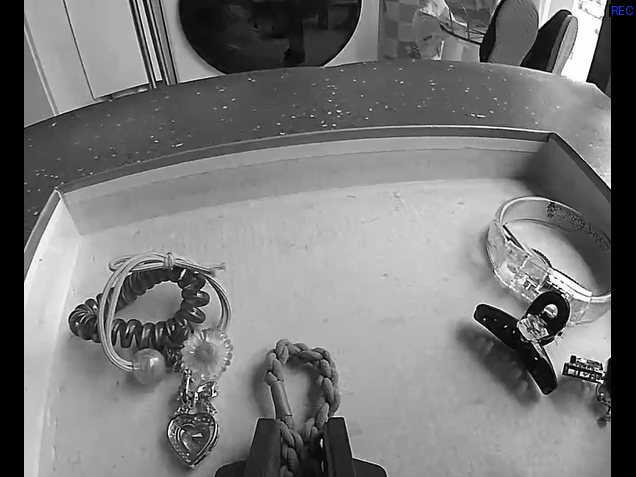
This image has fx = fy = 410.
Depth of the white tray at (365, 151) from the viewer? Roughly 8.4 in
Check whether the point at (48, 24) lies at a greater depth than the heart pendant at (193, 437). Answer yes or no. Yes
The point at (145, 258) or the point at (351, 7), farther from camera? The point at (351, 7)
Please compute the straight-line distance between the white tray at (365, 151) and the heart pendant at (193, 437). Roughly 6.3 in
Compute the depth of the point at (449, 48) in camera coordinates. Roughly 36.8 in
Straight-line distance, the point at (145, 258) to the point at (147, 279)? Roughly 0.5 in
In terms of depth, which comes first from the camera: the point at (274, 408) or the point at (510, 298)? The point at (274, 408)
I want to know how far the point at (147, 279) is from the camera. Roughly 6.0 in
